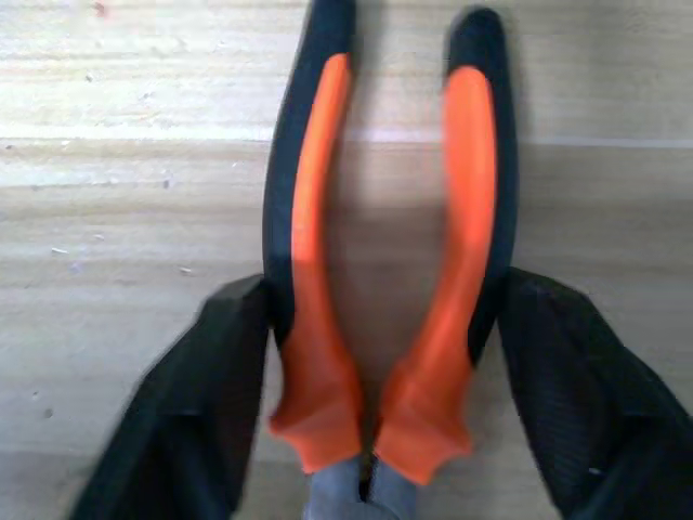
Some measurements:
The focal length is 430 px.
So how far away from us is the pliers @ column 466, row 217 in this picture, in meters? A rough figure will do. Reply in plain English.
0.09 m.
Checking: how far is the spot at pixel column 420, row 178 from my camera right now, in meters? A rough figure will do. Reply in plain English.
Maybe 0.11 m.
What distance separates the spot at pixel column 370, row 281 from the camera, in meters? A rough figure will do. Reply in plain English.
That's 0.10 m.
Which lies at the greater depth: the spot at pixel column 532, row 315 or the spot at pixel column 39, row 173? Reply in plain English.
The spot at pixel column 39, row 173 is further.
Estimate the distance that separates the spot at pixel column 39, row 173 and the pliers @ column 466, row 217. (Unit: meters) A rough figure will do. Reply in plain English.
Around 0.11 m, point to point.
